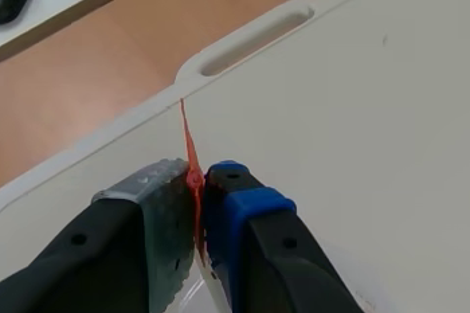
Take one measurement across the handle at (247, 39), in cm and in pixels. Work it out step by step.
Physical span ≈ 12.7 cm
Edge pixels: (176, 81), (315, 0)
Span in pixels = √((315 - 176)² + (81 - 0)²) = 161 px
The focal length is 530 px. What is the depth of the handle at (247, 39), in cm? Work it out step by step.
Distance from the camera = focal length · physical span / span in pixels = 530 · 12.7 / 161 = 41.8 cm
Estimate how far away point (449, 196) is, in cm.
30.4
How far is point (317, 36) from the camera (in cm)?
39.2
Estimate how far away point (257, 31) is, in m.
0.422
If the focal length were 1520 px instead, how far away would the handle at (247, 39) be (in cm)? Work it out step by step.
Distance from the camera = focal length · physical span / span in pixels = 1520 · 12.7 / 161 = 119.9 cm
